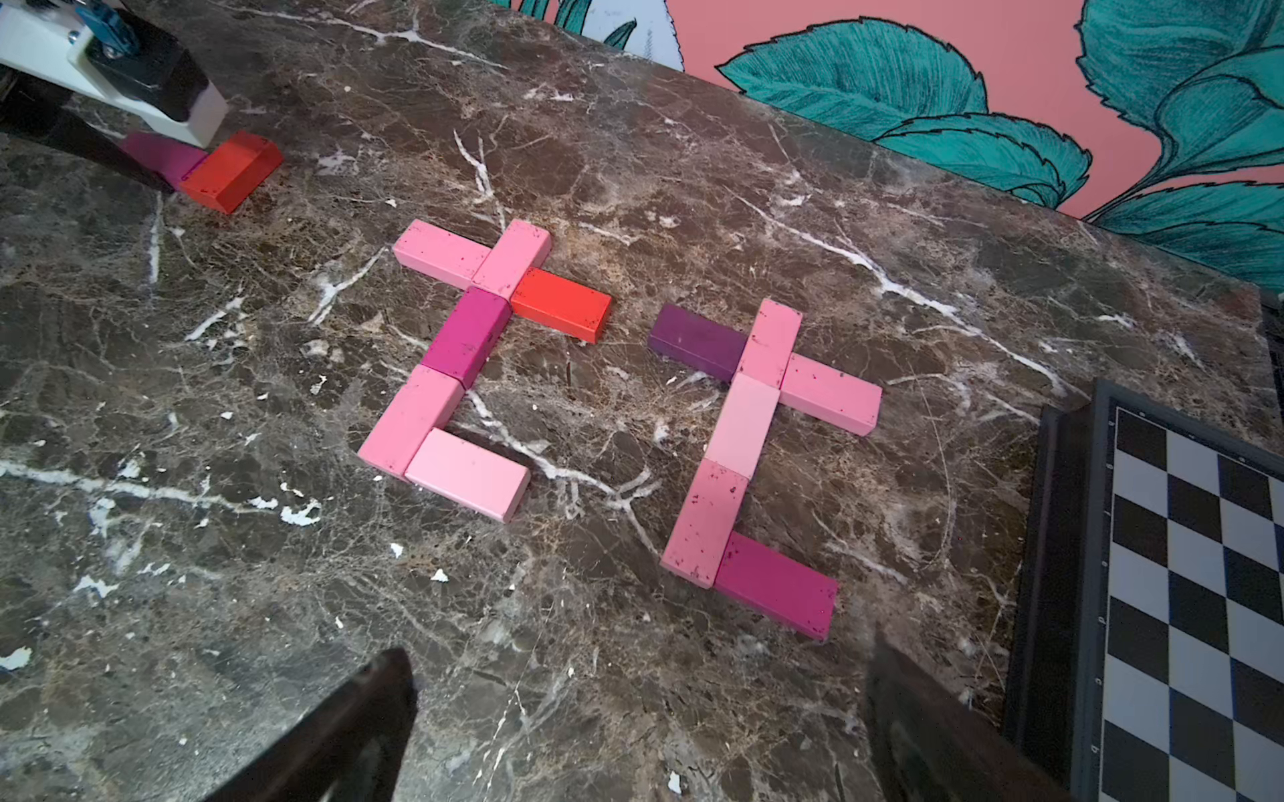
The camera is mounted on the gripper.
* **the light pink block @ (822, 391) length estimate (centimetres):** 6
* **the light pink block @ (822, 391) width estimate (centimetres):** 3
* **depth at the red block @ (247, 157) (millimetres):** 324
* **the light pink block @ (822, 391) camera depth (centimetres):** 28
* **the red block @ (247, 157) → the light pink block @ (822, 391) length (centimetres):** 43
